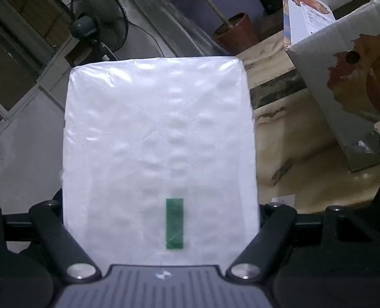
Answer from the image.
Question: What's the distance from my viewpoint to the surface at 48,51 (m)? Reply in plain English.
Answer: The surface at 48,51 sits 2.91 meters from the camera.

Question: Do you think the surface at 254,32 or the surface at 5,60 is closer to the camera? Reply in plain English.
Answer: Of the surface at 254,32 and the surface at 5,60, the lower depth value goes to the surface at 254,32.

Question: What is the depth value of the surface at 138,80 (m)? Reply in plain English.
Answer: From the viewpoint of this photo, the surface at 138,80 is 0.09 meters away.

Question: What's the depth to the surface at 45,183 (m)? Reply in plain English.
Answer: The scene depth at the surface at 45,183 is 2.56 meters.

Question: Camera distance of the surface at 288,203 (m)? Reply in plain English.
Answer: From the look of it, the surface at 288,203 is 0.40 meters from the camera.

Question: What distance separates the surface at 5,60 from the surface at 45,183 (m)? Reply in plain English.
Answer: The direct distance between the surface at 5,60 and the surface at 45,183 works out to 1.53 meters.

